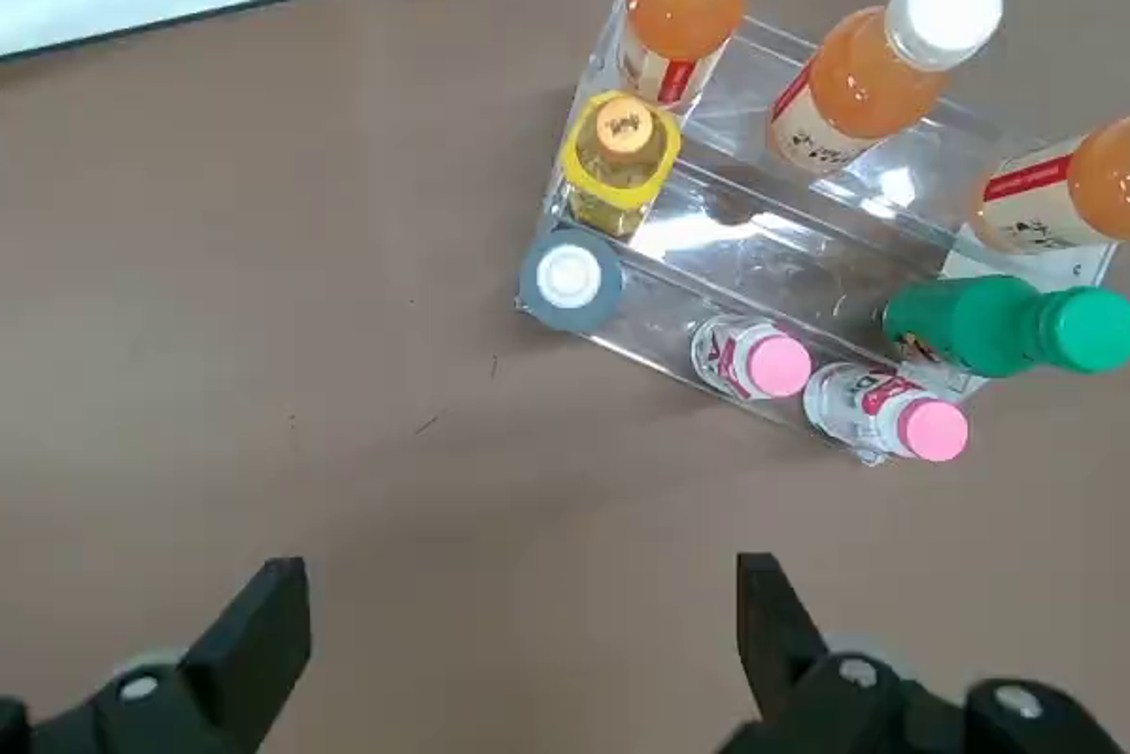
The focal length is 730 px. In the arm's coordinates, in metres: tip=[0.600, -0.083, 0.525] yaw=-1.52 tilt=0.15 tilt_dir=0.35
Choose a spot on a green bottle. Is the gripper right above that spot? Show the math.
Green bottle: at (989, 324)
Spot straight below the gripper: (589, 380)
Gap right in the image ~ 0.247 m
Gap up in the image ~ 0.049 m
Image right, in the arm's axes = (cos(yaw), sin(yaw)) = (cos(-1.52), sin(-1.52)) = (0.051, -0.999)
Image up, in the arm's axes = (-sin(yaw), cos(yaw)) = (0.999, 0.051)
Move = gap right * image right + gap up * image up = 0.247 * (0.051, -0.999) + 0.049 * (0.999, 0.051) = (0.062, -0.244) m
New position = tip + move = (0.600, -0.083) + (0.062, -0.244) = (0.662, -0.327) m
Distance to move = sqrt(0.062**2 + (-0.244)**2) = 0.252 m
Lined up (within 0.02 m)? 0.252 >= 0.02, so no
